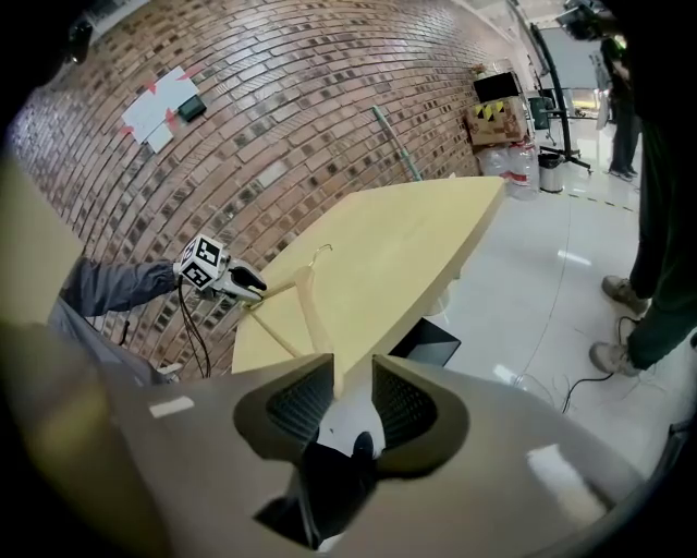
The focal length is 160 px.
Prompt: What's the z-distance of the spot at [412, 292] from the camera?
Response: 17.4 centimetres

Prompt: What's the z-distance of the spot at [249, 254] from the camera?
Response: 58.9 centimetres

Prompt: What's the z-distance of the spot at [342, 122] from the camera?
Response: 57.1 centimetres

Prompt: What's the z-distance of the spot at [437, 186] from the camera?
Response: 30.7 centimetres

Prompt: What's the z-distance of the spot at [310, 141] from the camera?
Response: 54.9 centimetres

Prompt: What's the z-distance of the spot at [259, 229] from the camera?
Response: 57.9 centimetres

